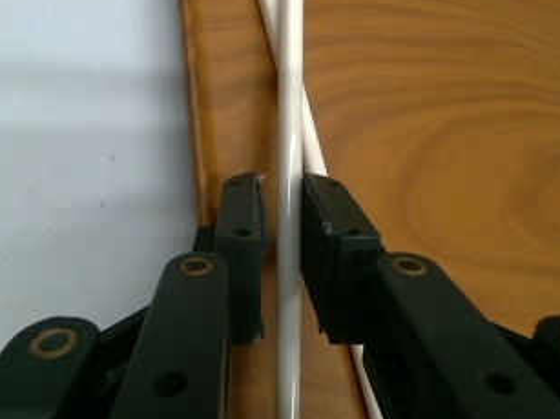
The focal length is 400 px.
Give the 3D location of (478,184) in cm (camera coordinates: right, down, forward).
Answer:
(7.4, -0.9, 15.2)

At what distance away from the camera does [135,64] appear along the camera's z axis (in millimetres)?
112

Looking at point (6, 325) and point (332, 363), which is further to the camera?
point (332, 363)

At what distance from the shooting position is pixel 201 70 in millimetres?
115

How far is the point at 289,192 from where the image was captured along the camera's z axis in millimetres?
97

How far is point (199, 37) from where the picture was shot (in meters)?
0.118

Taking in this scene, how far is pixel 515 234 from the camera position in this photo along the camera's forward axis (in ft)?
0.507

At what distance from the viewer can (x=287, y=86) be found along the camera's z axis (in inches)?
3.89

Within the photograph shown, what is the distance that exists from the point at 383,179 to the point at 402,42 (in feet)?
0.193

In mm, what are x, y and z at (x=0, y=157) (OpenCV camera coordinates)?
(-69, -13, 93)

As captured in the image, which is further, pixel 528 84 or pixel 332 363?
pixel 528 84

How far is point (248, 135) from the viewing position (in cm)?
11.6

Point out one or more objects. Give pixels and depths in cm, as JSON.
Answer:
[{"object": "tray", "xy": [458, 126], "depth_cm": 15.6}]

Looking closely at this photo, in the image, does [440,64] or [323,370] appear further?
[440,64]

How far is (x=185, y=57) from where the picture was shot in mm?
105

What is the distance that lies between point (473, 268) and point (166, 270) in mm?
114

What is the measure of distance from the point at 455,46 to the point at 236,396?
0.157 meters

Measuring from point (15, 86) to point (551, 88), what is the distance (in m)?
0.215
